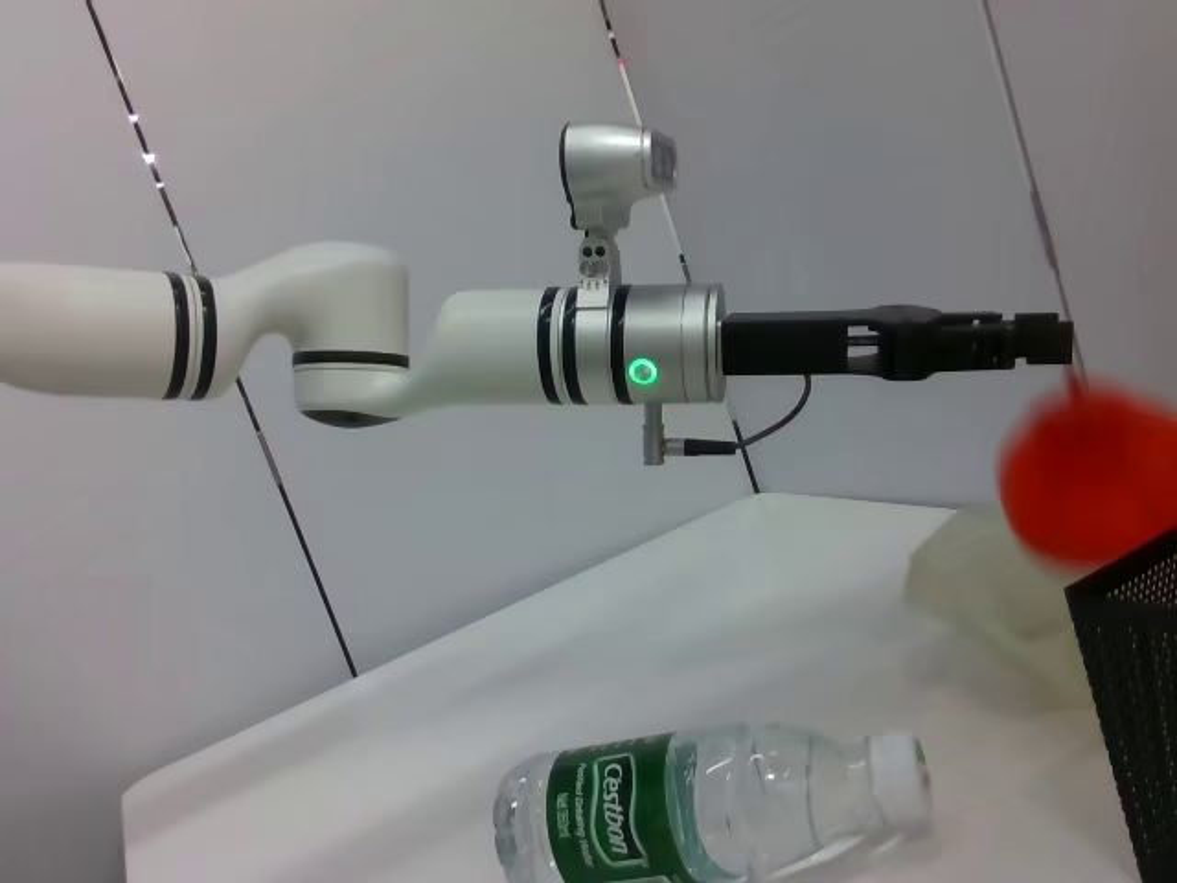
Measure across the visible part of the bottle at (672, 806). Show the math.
Physical size ≈ 17.7 cm
Edges: (493, 816), (928, 794)
Apparent size = √((928 − 493)² + (816 − 794)²) = 436 px
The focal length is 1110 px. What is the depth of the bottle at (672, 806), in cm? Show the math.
Distance = focal length × physical size / apparent size = 1110 × 17.7 / 436 = 45.1 cm
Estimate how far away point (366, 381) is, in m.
0.53
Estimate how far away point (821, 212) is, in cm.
82.6
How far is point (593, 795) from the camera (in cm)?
44.6
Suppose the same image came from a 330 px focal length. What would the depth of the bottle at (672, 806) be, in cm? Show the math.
Distance = focal length × physical size / apparent size = 330 × 17.7 / 436 = 13.4 cm
